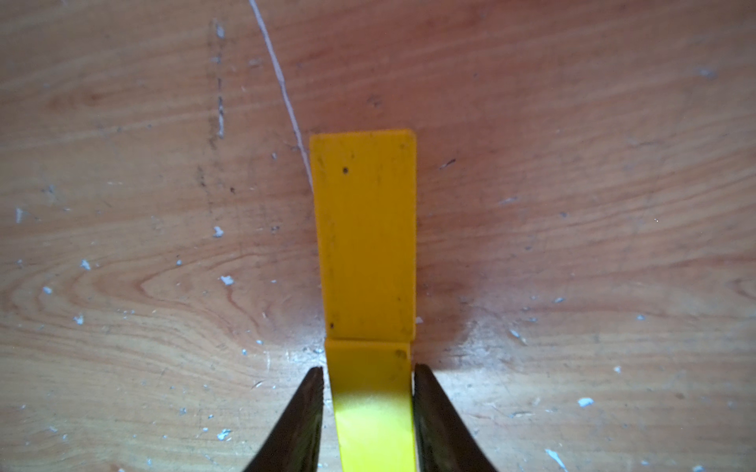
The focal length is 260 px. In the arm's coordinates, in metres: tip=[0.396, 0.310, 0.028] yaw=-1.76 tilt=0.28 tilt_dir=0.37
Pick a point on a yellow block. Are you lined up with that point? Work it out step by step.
Yellow block: at (363, 372)
Where the gripper would land: (372, 381)
Offset right in the image ≈ -0.001 m
Offset up in the image ≈ 0.012 m
Image right, in the arm's axes = (cos(yaw), sin(yaw)) = (cos(-1.76), sin(-1.76)) = (-0.188, -0.982)
Image up, in the arm's axes = (-sin(yaw), cos(yaw)) = (0.982, -0.188)
Move = offset right × image right + offset up × image up = -0.001 × (-0.188, -0.982) + 0.012 × (0.982, -0.188) = (0.012, -0.001) m
Target = tip + move = (0.396, 0.310) + (0.012, -0.001) = (0.408, 0.309) m
Distance to move = √(0.012² + (-0.001)²) = 0.012 m
Lined up (within 0.02 m)? 0.012 < 0.02, so yes
